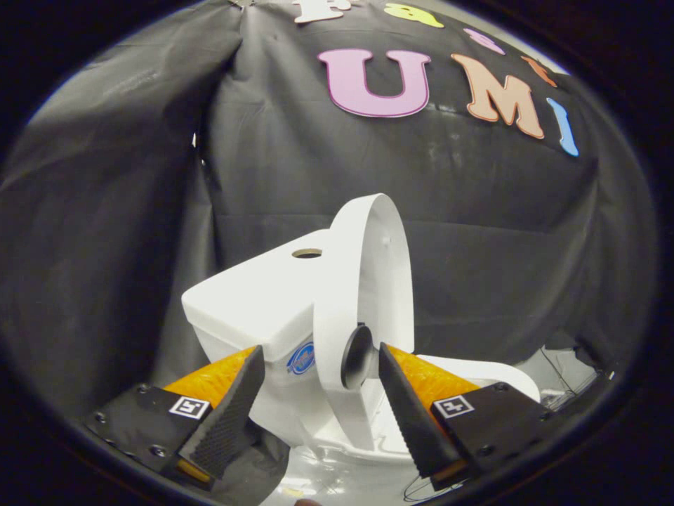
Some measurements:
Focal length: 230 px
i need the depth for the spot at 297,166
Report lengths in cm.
56.5cm
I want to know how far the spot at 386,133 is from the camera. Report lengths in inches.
20.6in
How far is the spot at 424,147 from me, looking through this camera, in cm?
52.6cm
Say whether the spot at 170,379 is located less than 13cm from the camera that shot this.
no
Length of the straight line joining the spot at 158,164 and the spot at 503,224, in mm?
923mm
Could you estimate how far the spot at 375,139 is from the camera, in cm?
53.3cm
